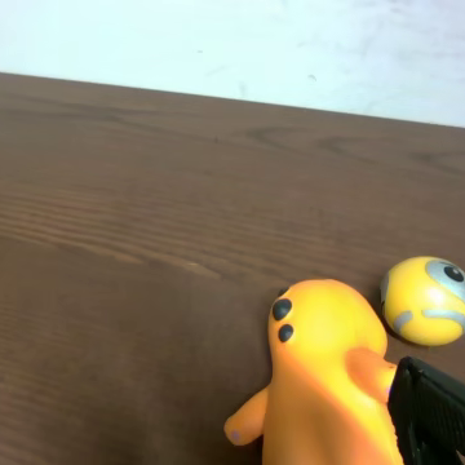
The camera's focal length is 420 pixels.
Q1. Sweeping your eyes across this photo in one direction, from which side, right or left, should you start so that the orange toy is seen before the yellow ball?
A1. left

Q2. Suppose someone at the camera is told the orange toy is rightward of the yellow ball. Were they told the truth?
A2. no

